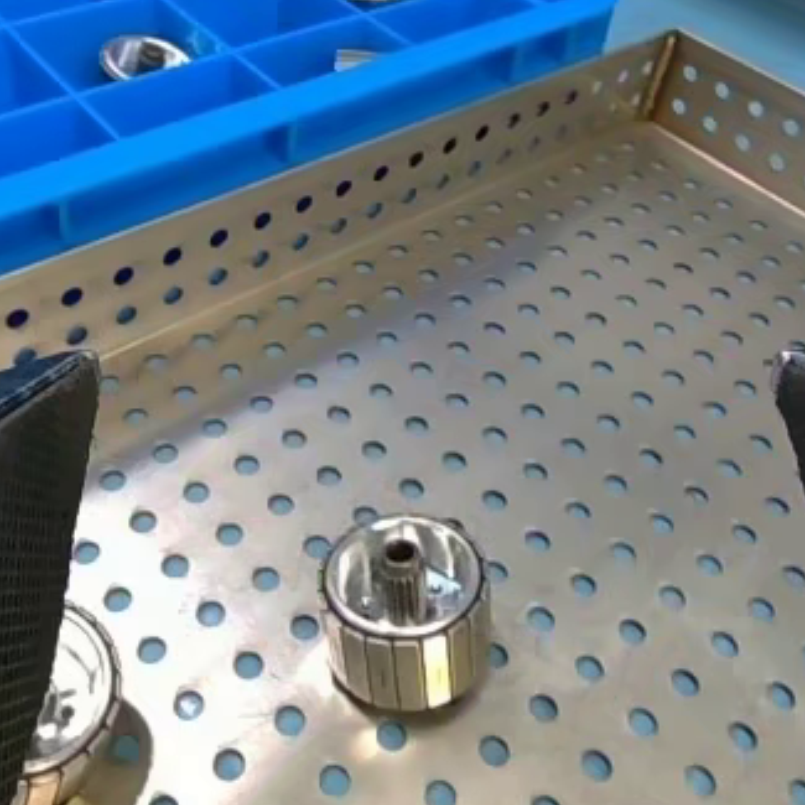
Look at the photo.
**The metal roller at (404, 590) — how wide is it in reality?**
About 33 mm.

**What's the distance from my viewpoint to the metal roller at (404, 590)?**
About 192 mm.

